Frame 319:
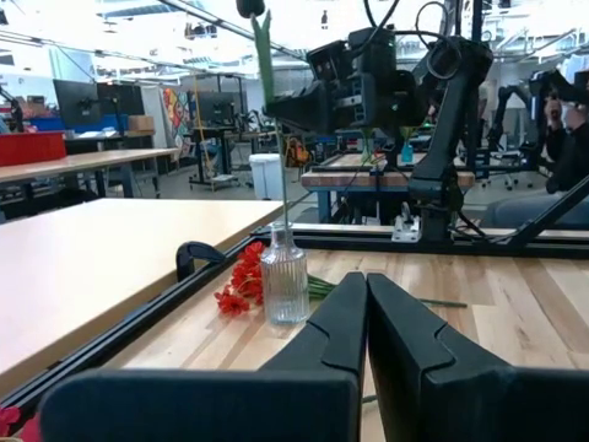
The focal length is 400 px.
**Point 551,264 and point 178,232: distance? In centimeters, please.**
79.9

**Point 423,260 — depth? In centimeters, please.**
68.7

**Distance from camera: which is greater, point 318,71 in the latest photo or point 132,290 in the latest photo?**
point 132,290 in the latest photo

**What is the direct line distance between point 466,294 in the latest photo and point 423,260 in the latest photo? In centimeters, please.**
14.5

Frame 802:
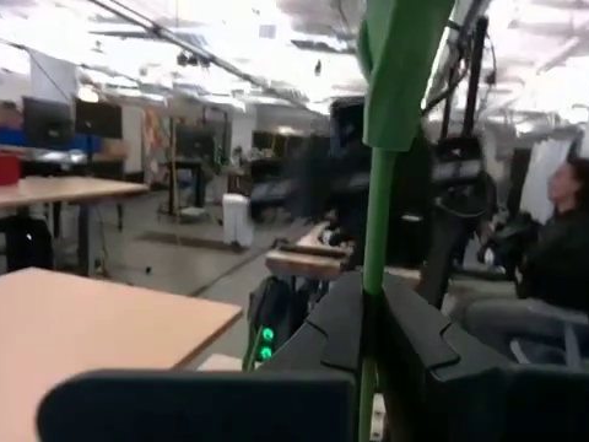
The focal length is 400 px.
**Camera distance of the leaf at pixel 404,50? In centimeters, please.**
7.9

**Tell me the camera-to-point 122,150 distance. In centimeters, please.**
481.1

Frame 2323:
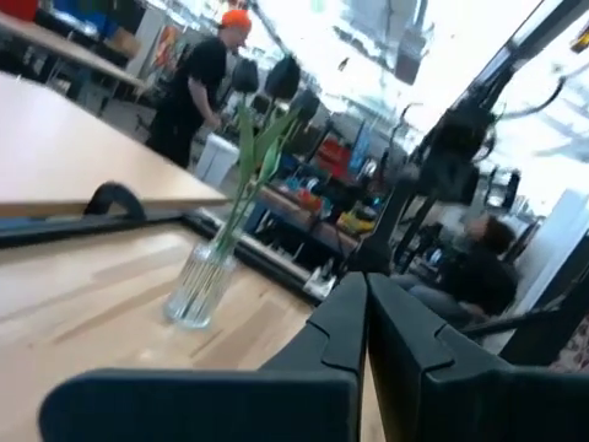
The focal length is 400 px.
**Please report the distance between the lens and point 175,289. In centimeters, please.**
49.6

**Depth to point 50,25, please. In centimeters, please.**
341.7

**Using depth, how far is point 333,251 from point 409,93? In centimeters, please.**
386.3

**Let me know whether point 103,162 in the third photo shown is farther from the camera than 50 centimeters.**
yes

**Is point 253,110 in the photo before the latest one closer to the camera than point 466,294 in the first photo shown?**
no

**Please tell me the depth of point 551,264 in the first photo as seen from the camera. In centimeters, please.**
62.6

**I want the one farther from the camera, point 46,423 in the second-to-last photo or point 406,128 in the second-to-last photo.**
point 406,128 in the second-to-last photo

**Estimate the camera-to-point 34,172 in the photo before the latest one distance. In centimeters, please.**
347.2

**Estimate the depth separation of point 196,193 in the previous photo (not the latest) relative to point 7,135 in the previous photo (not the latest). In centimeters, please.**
192.9

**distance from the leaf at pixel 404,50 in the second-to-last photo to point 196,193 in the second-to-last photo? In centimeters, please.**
564.7

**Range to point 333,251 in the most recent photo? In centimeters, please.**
179.5

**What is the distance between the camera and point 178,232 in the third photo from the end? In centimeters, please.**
99.2

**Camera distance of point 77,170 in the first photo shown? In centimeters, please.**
267.2

